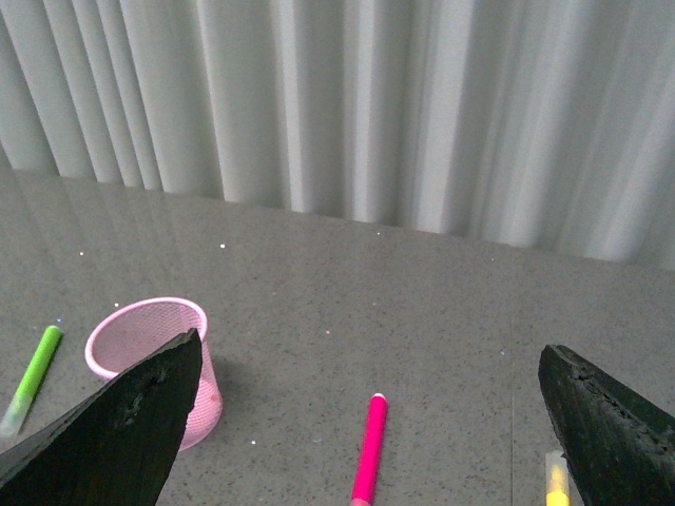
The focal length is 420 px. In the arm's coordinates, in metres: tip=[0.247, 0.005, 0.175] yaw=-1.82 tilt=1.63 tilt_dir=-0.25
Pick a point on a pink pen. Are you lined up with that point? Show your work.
Pink pen: at (370, 449)
Going straight down, the gripper lands: below the image
Offset right in the image ~ 0.011 m
Offset up in the image ~ 0.155 m
Image right, in the arm's axes = (cos(yaw), sin(yaw)) = (cos(-1.82), sin(-1.82)) = (-0.247, -0.969)
Image up, in the arm's axes = (-sin(yaw), cos(yaw)) = (0.969, -0.247)
Move = offset right * image right + offset up * image up = 0.011 * (-0.247, -0.969) + 0.155 * (0.969, -0.247) = (0.147, -0.049) m
Goal = tip + move = (0.247, 0.005) + (0.147, -0.049) = (0.394, -0.044) m
Distance to move = sqrt(0.147**2 + (-0.049)**2) = 0.155 m
Lined up (within 0.02 m)? 0.155 >= 0.02, so no
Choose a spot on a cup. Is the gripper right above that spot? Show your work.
Cup: at (203, 411)
Going straight down, the gripper lands: below the image
Offset right in the image ~ -0.128 m
Offset up in the image ~ 0.176 m
Image right, in the arm's axes = (cos(yaw), sin(yaw)) = (cos(-1.82), sin(-1.82)) = (-0.247, -0.969)
Image up, in the arm's axes = (-sin(yaw), cos(yaw)) = (0.969, -0.247)
Move = offset right * image right + offset up * image up = -0.128 * (-0.247, -0.969) + 0.176 * (0.969, -0.247) = (0.202, 0.081) m
Goal = tip + move = (0.247, 0.005) + (0.202, 0.081) = (0.449, 0.086) m
Distance to move = sqrt(0.202**2 + 0.081**2) = 0.218 m
Lined up (within 0.02 m)? 0.218 >= 0.02, so no
